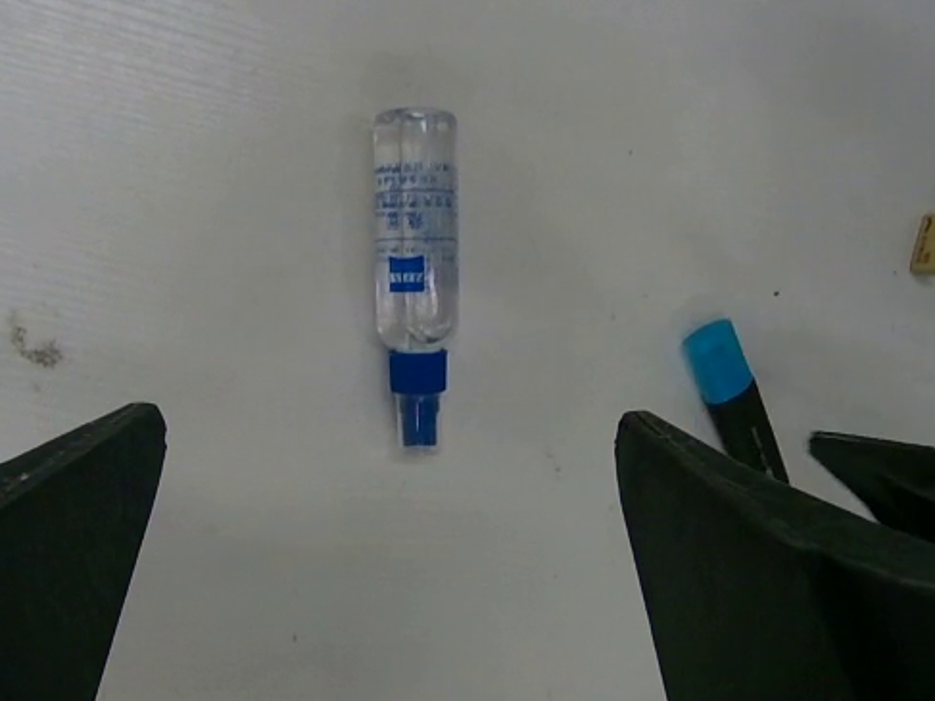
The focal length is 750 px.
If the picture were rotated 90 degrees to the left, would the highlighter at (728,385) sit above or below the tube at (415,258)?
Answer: Above.
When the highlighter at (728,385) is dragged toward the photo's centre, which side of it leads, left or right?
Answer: Left.
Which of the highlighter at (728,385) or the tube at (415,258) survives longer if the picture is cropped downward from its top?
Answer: The highlighter.
